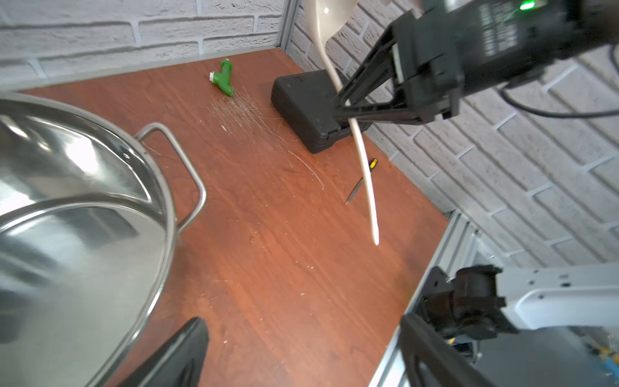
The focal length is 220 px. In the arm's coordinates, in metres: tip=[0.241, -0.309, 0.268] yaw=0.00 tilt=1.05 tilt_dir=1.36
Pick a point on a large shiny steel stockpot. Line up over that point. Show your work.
Large shiny steel stockpot: pixel (65, 329)
Spot straight below the gripper: (240, 332)
Offset right in the picture: about -0.191 m
Offset up in the picture: about 0.001 m
Picture right, in the arm's axes = (cos(yaw), sin(yaw)) = (cos(0.00), sin(0.00)) = (1.000, 0.000)
Picture up, in the arm's axes = (-sin(yaw), cos(yaw)) = (0.000, 1.000)
Move = offset right * picture right + offset up * picture up = -0.191 * (1.000, 0.000) + 0.001 * (0.000, 1.000) = (-0.191, 0.001) m
Target = tip + move = (0.241, -0.309) + (-0.191, 0.001) = (0.050, -0.308) m
Distance to move = sqrt((-0.191)^2 + 0.001^2) = 0.191 m
Lined up already (within 0.02 m)? 0.191 >= 0.02, so no
